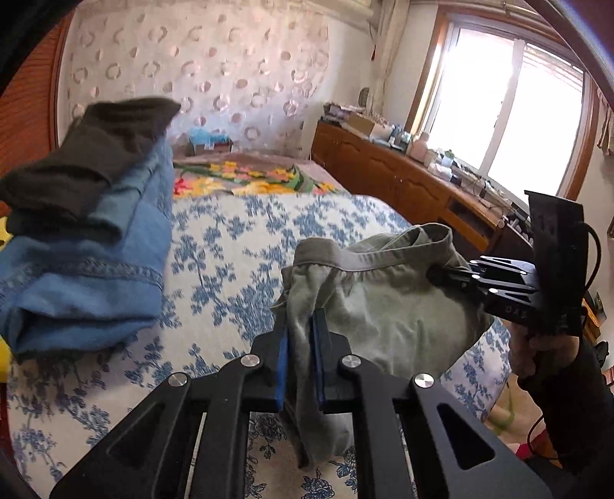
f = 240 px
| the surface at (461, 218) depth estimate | 1140 mm. |
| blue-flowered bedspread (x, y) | (230, 246) |
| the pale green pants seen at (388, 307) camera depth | 141 mm. |
